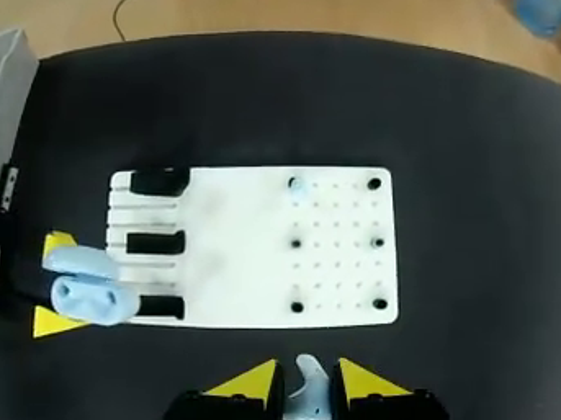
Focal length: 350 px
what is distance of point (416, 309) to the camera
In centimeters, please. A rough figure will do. It's 32 cm away.
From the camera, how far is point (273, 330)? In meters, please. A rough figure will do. 0.32 m, roughly.
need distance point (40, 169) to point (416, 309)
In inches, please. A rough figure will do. roughly 19 in
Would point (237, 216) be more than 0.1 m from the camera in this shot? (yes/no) yes
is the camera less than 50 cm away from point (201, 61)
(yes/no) yes
